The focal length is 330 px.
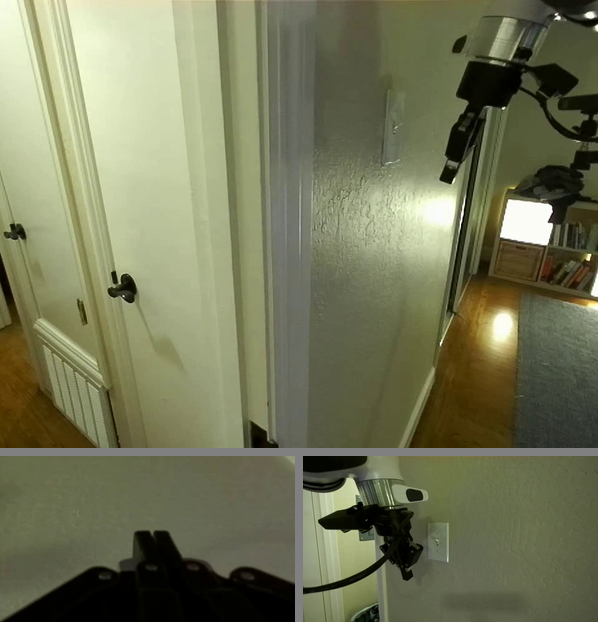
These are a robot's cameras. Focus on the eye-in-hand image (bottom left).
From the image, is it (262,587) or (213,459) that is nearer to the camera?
(262,587)

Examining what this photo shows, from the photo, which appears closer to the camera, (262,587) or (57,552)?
(262,587)

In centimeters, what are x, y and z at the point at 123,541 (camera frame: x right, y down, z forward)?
(-2.6, 0.2, 35.0)

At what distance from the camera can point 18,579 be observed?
0.944 feet

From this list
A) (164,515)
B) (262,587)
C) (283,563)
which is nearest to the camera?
(262,587)

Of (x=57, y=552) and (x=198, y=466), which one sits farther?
(x=198, y=466)

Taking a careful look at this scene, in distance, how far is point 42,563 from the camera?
1.012ft

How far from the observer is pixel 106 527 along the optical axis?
366 mm

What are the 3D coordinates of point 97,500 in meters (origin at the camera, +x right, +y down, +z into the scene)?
(-0.063, -0.048, 0.409)

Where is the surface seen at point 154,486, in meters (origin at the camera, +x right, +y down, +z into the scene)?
(0.009, -0.073, 0.457)

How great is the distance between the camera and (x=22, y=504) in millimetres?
384

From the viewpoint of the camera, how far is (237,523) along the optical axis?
0.40 m

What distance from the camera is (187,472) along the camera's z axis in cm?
50.2

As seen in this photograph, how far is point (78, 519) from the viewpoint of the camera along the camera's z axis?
1.221ft

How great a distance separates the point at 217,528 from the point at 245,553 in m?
0.05

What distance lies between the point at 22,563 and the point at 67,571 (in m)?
0.05

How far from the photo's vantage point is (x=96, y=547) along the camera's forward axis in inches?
13.26

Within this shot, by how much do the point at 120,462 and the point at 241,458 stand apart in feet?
0.65

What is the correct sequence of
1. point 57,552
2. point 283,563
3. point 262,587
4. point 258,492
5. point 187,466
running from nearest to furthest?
point 262,587 < point 57,552 < point 283,563 < point 258,492 < point 187,466

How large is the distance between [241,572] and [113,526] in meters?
0.25

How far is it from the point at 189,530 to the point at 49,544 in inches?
6.10

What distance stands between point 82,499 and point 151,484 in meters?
0.10

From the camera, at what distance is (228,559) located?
0.35 metres
